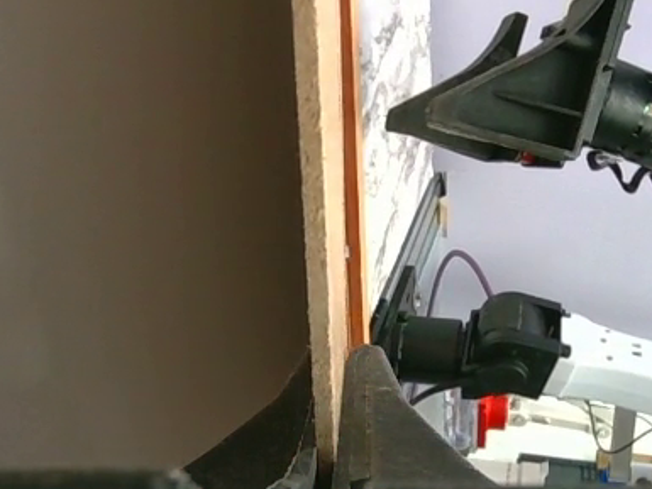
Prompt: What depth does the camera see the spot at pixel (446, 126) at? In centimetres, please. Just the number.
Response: 35.5

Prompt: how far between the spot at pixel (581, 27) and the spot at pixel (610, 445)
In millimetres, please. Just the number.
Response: 774

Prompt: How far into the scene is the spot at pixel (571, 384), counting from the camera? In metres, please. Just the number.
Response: 0.535

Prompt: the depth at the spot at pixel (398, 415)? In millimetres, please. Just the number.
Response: 99

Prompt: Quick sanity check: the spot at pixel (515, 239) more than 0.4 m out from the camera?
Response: yes

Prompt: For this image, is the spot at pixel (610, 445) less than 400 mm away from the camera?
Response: no

